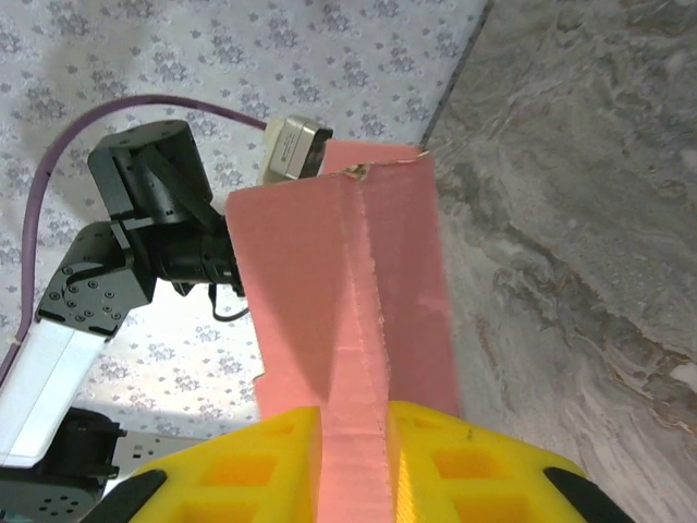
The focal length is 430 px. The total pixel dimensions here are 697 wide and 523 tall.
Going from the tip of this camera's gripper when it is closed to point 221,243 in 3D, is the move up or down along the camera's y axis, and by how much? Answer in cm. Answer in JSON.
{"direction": "up", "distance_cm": 4.9}

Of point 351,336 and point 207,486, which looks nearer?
point 207,486

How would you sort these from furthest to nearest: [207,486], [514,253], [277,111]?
1. [277,111]
2. [514,253]
3. [207,486]

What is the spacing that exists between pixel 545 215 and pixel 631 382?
7.88 inches

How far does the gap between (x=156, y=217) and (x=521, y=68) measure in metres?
0.53

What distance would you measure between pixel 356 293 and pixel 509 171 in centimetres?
51.8

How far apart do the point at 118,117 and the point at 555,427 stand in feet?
2.22

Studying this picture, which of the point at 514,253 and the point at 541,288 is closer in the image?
the point at 541,288

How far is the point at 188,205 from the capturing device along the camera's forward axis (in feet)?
0.99

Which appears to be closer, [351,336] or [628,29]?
[351,336]

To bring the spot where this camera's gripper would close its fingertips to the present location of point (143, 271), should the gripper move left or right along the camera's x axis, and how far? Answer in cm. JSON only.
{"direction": "left", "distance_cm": 16.0}

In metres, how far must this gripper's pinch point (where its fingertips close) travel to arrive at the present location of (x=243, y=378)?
0.80

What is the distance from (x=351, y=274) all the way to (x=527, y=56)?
62.1cm

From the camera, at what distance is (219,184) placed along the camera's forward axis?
696 millimetres

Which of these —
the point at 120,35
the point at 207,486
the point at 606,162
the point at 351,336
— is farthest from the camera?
the point at 120,35

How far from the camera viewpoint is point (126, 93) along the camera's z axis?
1.988 ft

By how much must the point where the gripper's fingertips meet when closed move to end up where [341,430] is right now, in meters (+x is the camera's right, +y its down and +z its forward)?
(-0.003, 0.003, 0.002)

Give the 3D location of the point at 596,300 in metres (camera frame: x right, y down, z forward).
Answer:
(0.232, 0.036, 0.398)

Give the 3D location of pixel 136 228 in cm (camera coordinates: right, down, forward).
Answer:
(-16.0, -2.5, 31.8)

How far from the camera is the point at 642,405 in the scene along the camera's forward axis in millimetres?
339

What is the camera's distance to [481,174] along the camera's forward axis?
0.59 m

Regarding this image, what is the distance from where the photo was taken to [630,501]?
32.7cm

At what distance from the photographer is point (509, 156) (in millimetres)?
557

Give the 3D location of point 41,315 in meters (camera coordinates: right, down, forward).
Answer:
(-0.236, 0.041, 0.323)

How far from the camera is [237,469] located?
0.07m

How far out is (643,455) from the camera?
1.077 ft

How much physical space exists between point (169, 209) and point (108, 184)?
0.143 ft
